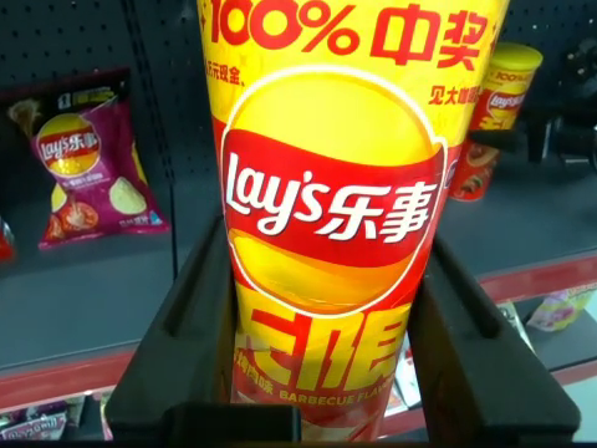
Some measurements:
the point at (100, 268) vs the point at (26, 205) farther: The point at (26, 205)
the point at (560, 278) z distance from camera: 0.563 m
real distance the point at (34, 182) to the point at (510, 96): 0.656 m
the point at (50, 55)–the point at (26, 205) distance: 0.197 m
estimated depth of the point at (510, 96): 0.536 m
